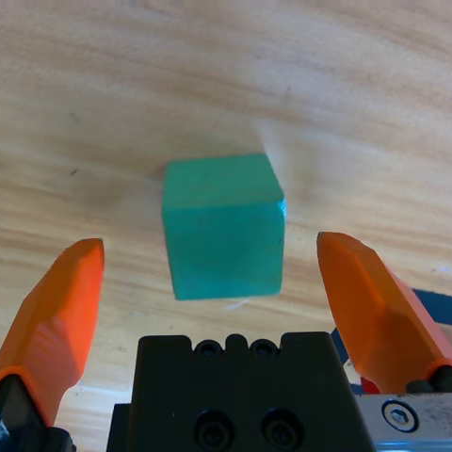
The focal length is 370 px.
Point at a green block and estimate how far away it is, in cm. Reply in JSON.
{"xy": [224, 225], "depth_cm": 12.1}
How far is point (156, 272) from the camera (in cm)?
18.6
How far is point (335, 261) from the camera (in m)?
0.131
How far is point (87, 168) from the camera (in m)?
0.155
